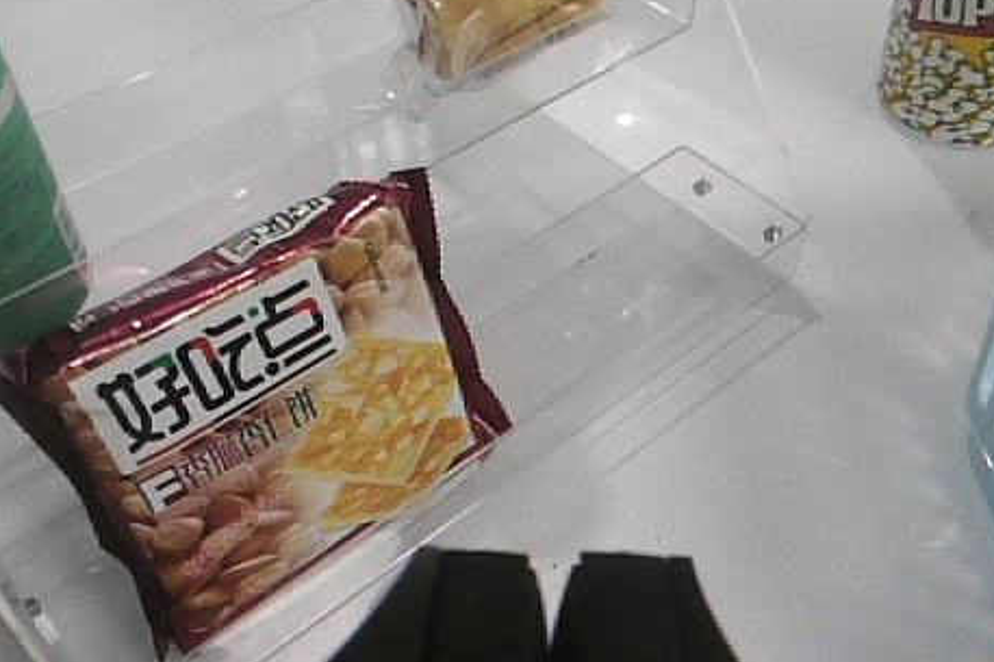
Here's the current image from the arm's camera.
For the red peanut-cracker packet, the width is 134mm.
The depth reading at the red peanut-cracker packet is 336mm.
